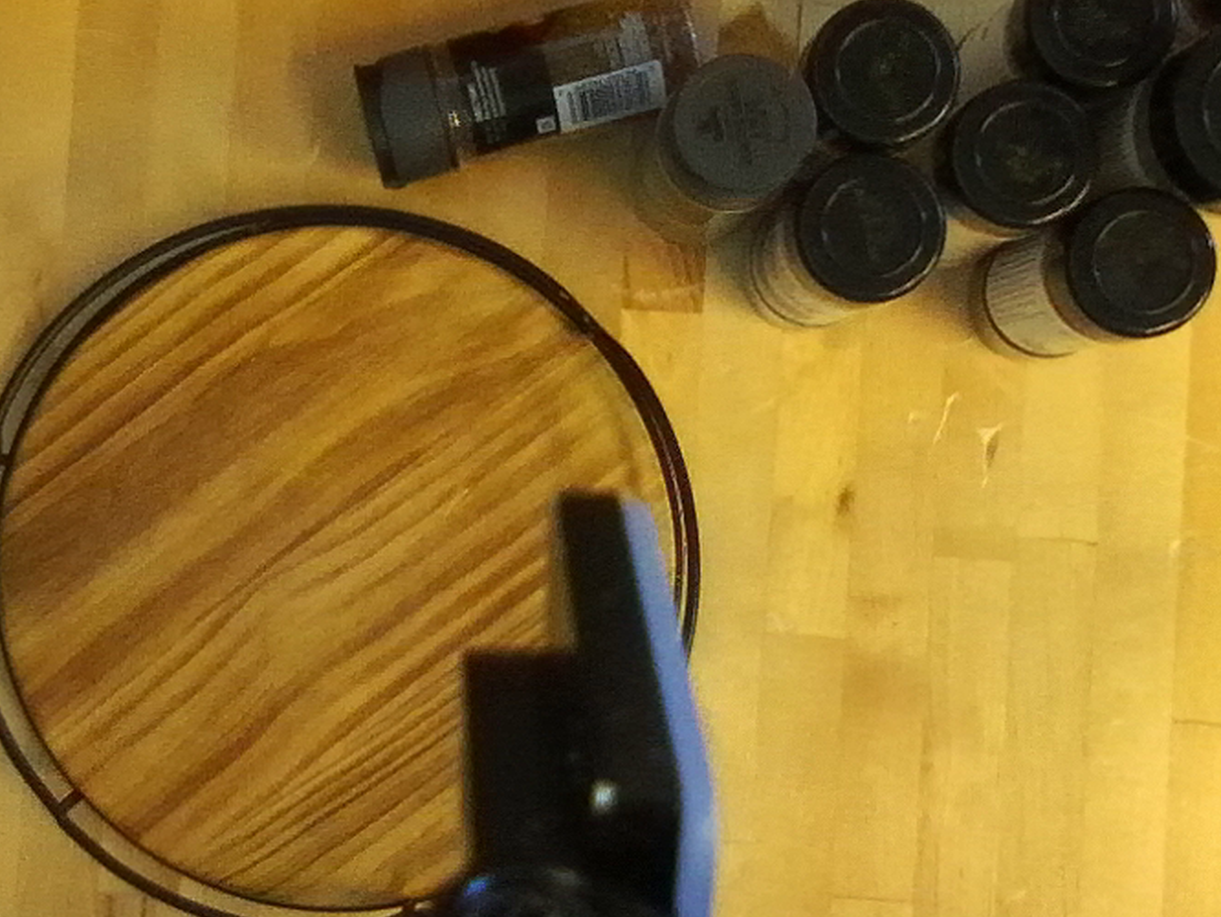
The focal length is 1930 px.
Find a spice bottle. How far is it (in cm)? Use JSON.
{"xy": [521, 83], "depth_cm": 63.3}
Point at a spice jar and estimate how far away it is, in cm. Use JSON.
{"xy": [1095, 281], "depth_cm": 56.5}
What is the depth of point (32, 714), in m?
0.646
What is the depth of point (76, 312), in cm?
62.7
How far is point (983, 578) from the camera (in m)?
0.666
